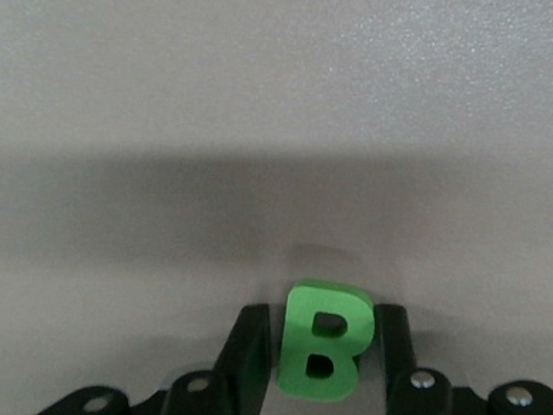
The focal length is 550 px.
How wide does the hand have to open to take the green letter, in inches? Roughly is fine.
1 in

